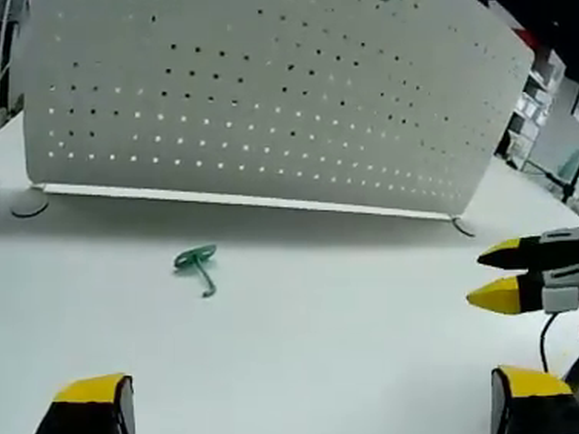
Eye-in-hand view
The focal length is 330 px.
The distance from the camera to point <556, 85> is 128.0 in.
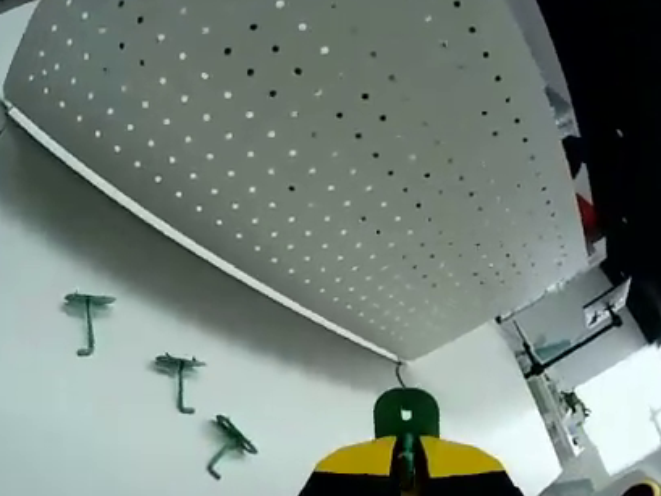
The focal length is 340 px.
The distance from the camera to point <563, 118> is 89.0 in.
